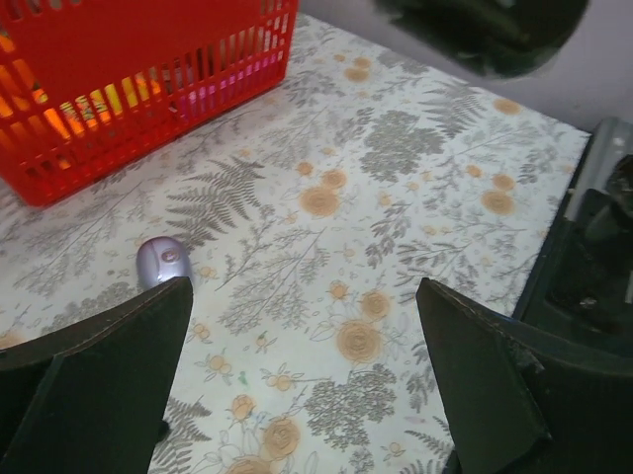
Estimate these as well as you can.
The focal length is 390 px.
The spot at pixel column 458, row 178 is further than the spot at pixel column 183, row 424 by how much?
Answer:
7.5 in
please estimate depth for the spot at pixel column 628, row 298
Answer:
15.8 in
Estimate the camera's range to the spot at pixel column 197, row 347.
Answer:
13.4 in
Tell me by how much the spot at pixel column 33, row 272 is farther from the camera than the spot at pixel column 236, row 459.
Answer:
3.1 in
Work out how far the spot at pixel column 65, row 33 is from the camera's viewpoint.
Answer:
12.4 in
